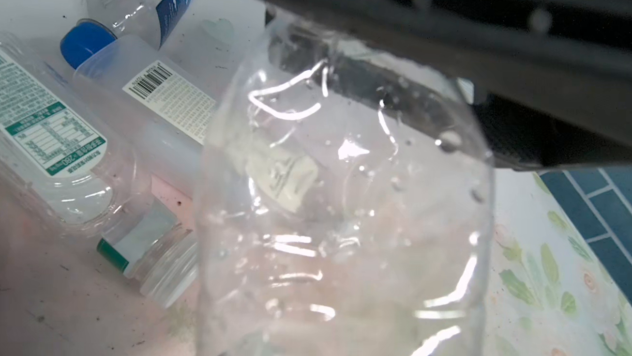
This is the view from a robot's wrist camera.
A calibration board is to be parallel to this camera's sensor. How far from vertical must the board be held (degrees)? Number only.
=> 51
